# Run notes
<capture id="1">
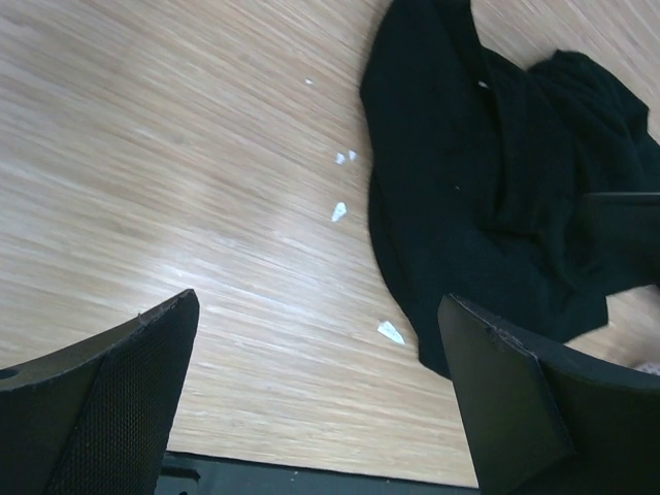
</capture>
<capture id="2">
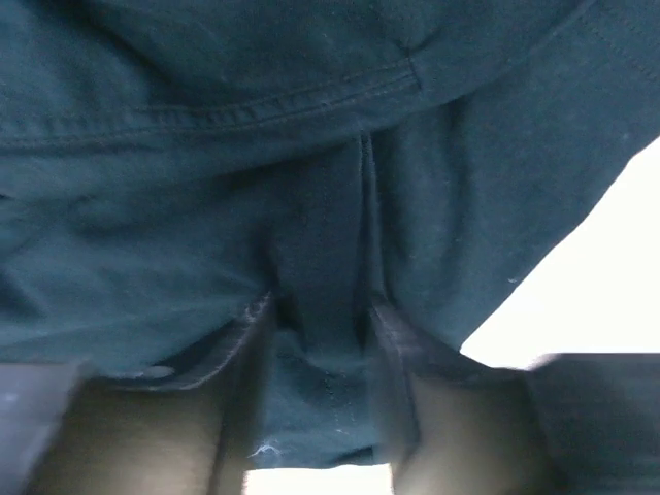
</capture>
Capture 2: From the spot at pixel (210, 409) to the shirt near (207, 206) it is 90 mm.
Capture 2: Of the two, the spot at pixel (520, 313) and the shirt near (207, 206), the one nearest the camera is the shirt near (207, 206).
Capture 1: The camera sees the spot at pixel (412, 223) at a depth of 336 mm.
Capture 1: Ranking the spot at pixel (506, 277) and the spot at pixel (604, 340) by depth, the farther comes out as the spot at pixel (604, 340).
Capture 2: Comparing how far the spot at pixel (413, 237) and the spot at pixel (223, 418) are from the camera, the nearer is the spot at pixel (223, 418).
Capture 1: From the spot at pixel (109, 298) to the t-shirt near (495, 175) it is 319 mm.
